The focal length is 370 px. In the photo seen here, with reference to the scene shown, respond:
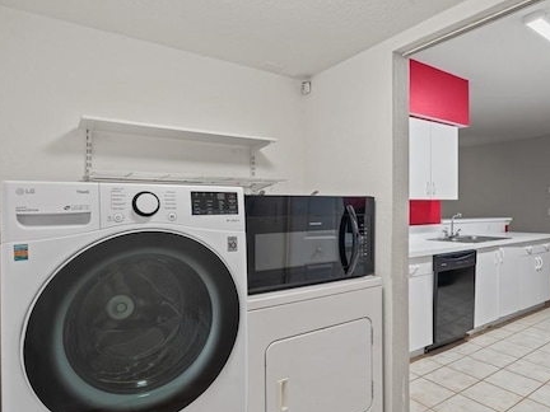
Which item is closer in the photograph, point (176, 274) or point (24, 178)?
point (176, 274)

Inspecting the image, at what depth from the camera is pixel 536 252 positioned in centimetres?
385

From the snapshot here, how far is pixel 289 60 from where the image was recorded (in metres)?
2.19

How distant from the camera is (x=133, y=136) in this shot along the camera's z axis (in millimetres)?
2049

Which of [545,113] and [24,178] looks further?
[545,113]

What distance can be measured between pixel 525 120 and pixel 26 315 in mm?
5658

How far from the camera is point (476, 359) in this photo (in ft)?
9.26

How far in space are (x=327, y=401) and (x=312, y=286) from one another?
0.51 meters

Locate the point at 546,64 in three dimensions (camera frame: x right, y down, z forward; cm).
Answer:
(216, -113, 273)

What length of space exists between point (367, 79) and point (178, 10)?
967 mm

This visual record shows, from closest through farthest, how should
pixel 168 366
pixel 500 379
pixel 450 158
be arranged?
pixel 168 366 < pixel 500 379 < pixel 450 158

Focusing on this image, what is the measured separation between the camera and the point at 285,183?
2446 mm

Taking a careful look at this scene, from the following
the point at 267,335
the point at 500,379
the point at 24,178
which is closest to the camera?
the point at 267,335

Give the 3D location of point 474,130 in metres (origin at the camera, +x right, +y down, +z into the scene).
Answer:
(3.15, -1.19, 5.54)

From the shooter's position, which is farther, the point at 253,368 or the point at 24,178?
the point at 24,178

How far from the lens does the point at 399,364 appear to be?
6.00 ft

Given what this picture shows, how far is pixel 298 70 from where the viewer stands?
7.68 feet

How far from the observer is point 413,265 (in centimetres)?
274

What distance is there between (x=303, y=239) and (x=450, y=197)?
2027mm

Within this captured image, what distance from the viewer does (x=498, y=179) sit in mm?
6649

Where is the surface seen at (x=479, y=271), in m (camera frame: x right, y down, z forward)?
(1.88, 0.60, 3.22)

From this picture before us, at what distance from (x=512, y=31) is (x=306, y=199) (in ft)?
5.94

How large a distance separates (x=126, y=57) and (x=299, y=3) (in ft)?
3.18
